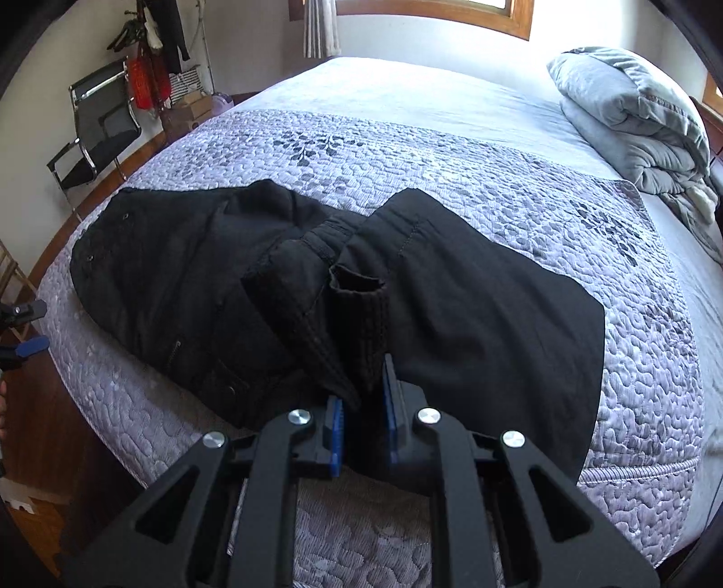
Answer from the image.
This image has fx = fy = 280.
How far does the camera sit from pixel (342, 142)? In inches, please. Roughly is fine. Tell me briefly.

Roughly 19 inches from the viewpoint.

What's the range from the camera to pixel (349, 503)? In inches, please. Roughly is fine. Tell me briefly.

Estimated at 7 inches.

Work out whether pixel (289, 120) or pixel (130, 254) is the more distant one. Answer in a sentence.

It would be pixel (289, 120).

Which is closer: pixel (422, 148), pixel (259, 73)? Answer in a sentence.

Pixel (422, 148) is nearer.

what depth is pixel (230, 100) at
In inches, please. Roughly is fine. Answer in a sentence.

Its depth is about 75 inches.

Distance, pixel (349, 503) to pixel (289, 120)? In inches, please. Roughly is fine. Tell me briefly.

About 29 inches, straight-line.

